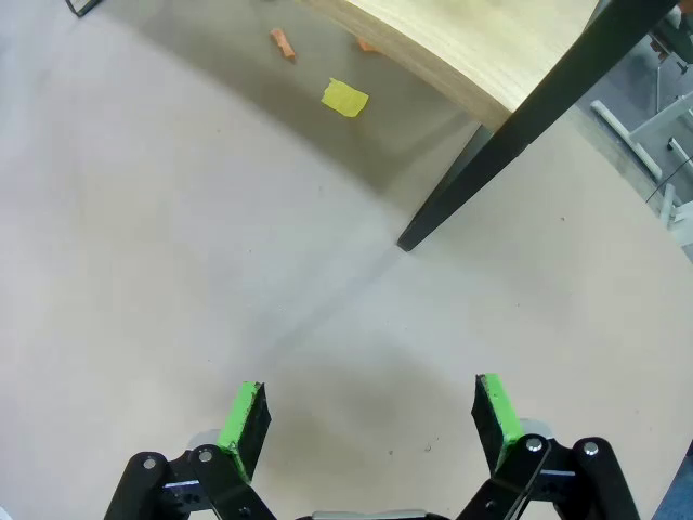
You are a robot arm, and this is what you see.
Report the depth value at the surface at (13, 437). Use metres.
0.235 m
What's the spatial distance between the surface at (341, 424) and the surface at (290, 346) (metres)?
0.059 m
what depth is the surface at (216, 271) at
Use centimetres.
25.2 cm
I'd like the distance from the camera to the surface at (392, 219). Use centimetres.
25.5 cm
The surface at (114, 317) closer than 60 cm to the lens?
Yes
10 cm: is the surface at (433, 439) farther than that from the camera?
Yes
